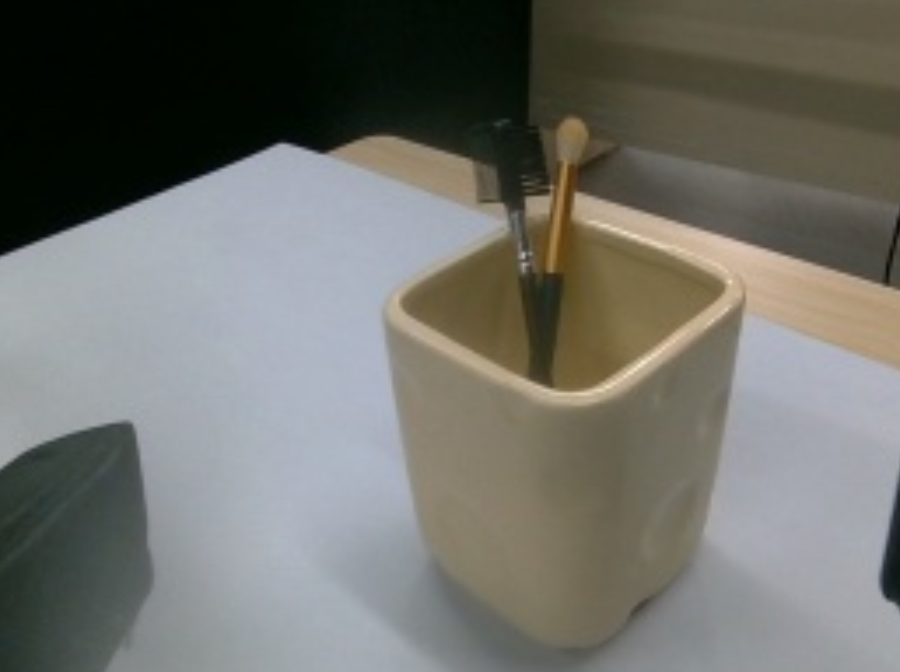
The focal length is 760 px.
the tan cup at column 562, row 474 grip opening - 0.099 metres
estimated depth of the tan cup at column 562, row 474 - 0.191 metres
